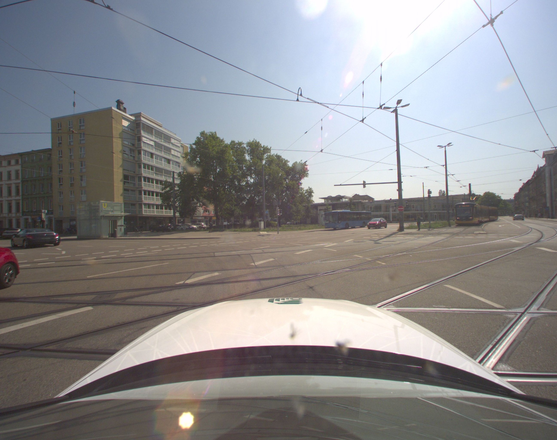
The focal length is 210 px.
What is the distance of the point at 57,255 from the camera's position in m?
11.1

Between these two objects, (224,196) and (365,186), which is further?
(224,196)

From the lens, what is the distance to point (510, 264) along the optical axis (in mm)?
6383

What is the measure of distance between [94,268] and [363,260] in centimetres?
989

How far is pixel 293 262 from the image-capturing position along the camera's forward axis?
25.1ft

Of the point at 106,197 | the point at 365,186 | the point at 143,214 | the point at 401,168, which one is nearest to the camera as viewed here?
the point at 401,168

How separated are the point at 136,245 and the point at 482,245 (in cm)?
2045

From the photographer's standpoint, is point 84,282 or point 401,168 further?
point 401,168

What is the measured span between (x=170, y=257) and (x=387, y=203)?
71.7 metres

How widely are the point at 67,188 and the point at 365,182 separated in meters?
54.3

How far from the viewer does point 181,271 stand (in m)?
6.64

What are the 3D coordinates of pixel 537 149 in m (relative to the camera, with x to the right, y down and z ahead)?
(16.32, -4.38, 13.32)

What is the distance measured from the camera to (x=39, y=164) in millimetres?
42679

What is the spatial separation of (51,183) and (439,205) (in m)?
103

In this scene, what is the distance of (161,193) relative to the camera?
132 feet

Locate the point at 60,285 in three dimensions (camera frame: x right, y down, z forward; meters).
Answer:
(-5.84, 1.73, 5.47)

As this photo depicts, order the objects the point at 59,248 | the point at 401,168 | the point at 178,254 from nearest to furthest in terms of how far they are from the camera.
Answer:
the point at 178,254 → the point at 59,248 → the point at 401,168

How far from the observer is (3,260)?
5100 millimetres

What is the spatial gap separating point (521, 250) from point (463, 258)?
147 inches

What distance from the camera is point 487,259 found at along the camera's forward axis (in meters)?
7.17

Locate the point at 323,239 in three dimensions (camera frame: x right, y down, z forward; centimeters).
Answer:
(312, 153, 1567)

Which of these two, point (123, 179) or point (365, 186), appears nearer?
point (365, 186)

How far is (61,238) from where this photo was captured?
1570 centimetres
